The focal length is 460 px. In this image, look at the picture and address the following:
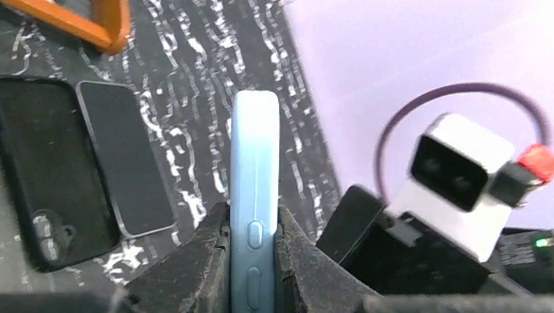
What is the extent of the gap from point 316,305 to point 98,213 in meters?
0.336

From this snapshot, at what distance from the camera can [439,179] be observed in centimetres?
25.8

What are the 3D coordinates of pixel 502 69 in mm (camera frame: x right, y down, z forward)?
(357, -138, 743)

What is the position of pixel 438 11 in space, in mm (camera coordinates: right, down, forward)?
(275, -249, 798)

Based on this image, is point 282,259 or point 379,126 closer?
point 282,259

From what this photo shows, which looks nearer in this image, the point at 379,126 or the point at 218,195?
the point at 218,195

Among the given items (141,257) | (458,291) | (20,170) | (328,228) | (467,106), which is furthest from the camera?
(467,106)

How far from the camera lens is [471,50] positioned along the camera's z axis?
768 millimetres

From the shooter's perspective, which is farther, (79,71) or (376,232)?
(79,71)

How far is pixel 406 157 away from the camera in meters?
0.816

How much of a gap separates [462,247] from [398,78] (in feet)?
2.052

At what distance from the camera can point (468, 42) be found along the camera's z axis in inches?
30.36

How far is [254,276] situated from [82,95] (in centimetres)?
34.0

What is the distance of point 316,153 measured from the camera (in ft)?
2.607

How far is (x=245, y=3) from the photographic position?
30.18 inches

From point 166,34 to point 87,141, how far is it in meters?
0.211

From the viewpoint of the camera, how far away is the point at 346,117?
877 mm

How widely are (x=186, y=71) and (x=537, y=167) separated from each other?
41.3 centimetres

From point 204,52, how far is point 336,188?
0.348 m

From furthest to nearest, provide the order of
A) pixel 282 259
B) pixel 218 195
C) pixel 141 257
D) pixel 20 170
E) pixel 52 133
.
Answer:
pixel 218 195 → pixel 141 257 → pixel 52 133 → pixel 20 170 → pixel 282 259

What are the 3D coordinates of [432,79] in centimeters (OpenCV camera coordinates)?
(26.5, -13.2, 79.9)

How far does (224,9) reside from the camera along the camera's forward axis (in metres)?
0.700

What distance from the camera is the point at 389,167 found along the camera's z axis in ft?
2.725
